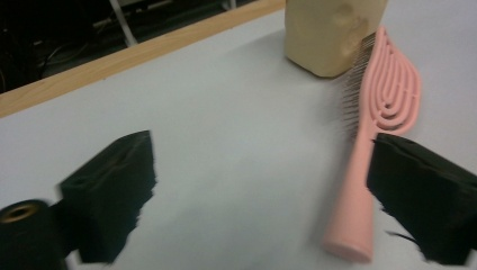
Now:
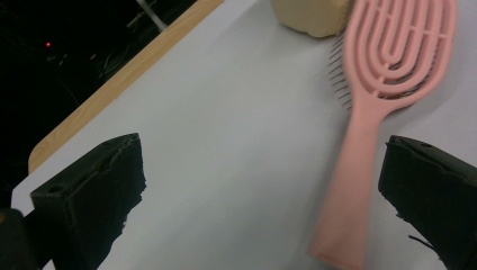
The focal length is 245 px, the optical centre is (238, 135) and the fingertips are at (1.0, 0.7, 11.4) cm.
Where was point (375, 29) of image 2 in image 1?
[379, 76]
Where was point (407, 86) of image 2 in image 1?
[393, 123]
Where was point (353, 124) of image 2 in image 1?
[360, 140]
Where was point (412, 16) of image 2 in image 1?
[398, 75]
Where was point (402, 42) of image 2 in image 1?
[393, 91]
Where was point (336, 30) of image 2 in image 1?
[335, 75]
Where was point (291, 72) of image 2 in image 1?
[295, 97]
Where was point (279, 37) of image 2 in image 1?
[283, 68]
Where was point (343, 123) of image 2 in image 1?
[344, 142]
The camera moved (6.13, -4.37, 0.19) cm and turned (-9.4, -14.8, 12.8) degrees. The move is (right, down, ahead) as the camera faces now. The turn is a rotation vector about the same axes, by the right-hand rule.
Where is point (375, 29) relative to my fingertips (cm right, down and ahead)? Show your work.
Same point in image 1: (379, 76)
Lens distortion: small
Corrected for the turn = (379, 76) rotated by (9.4, 14.8, -12.8) degrees = (468, -36)
Parallax in x = 468 - 375 = 93 px
Pixels from centre = 468 - 238 = 230 px
Depth = (focal length * move right - pixels from centre * move ahead) / parallax = (245 * 6.13 - 230 * 0.19) / 93 = (1501.85 - 43.7) / 93 = 1458.15 / 93 = 15.7 cm
Right of the camera = (x - centre x) * depth / focal length = (375 - 238) * 15.7 / 245 = 8.8 cm
Down from the camera = (y - centre y) * depth / focal length = (29 - 135) * 15.7 / 245 = -6.8 cm
Offset = (right, down, depth) - fingertips = (8.8, -6.8, 15.7) - (1.0, 0.7, 11.4) = (7.8, -7.5, 4.3) cm
Is that point where the fingertips would close? no
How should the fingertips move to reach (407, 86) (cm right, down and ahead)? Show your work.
Same point in image 1: (393, 123)
Lens distortion: small
Corrected for the turn = (393, 123) rotated by (9.4, 14.8, -12.8) degrees = (496, 21)
Parallax in x = 496 - 407 = 89 px
Pixels from centre = 496 - 238 = 258 px
Depth = (focal length * move right - pixels from centre * move ahead) / parallax = (245 * 6.13 - 258 * 0.19) / 89 = (1501.85 - 49.02) / 89 = 1452.83 / 89 = 16.3 cm
Right of the camera ≈ 11.4 cm
Down from the camera ≈ -3.3 cm
Offset = (right, down, depth) - fingertips = (11.4, -3.3, 16.3) - (1.0, 0.7, 11.4) = (10.4, -4.0, 4.9) cm
Is that point where the fingertips would close? no
